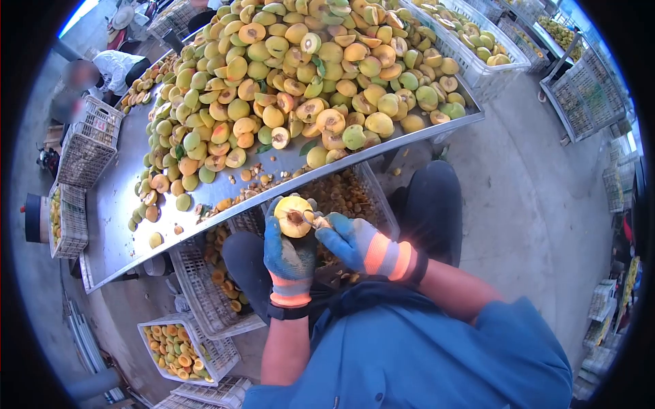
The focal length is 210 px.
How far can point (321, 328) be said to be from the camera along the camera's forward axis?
0.42 m

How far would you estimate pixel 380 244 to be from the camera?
12.85 inches

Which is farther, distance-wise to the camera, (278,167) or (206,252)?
(206,252)

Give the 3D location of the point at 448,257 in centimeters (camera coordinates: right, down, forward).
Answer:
(25.5, 10.3, 39.2)

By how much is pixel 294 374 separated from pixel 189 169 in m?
0.60

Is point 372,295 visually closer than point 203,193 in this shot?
Yes

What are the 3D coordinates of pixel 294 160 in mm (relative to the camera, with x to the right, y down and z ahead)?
(-92, -129, 531)

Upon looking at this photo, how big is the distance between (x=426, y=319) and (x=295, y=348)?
0.23 m

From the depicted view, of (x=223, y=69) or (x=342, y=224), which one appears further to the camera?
(x=223, y=69)

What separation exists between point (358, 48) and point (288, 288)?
0.58 meters

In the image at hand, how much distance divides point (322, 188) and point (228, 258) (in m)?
0.53

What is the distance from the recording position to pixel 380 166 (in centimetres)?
96.6

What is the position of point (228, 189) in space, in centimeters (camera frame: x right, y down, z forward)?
(-28.4, -5.8, 53.4)

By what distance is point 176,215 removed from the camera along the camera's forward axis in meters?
0.56

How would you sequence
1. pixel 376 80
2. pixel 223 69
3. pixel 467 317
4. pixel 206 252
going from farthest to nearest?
pixel 206 252 → pixel 376 80 → pixel 223 69 → pixel 467 317

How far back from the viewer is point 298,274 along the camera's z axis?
33.3 cm

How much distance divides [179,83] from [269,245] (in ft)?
2.00

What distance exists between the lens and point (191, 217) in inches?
21.32

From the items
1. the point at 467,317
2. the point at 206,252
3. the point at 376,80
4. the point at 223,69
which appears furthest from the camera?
the point at 206,252

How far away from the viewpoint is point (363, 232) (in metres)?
0.33

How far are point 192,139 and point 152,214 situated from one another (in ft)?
1.09

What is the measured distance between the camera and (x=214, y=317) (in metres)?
0.72

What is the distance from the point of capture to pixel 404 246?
1.097 ft
